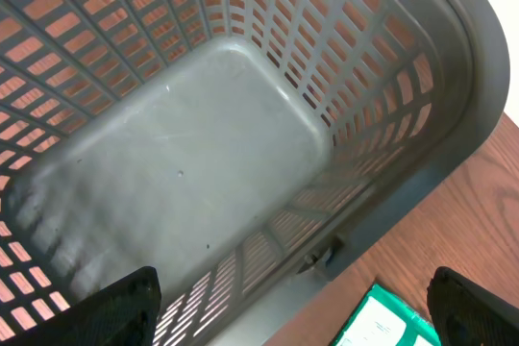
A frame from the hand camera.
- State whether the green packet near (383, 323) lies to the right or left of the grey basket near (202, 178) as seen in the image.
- right
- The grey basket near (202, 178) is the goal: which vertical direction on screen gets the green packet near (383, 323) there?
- up
